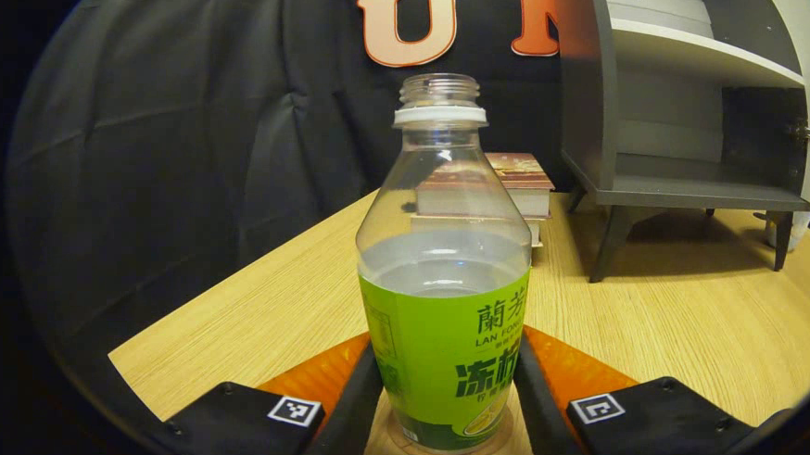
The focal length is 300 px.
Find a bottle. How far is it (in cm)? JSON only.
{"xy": [441, 271], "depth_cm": 8.5}
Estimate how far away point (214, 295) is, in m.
0.260
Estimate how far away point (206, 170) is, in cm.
50.5
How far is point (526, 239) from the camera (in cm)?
10.1
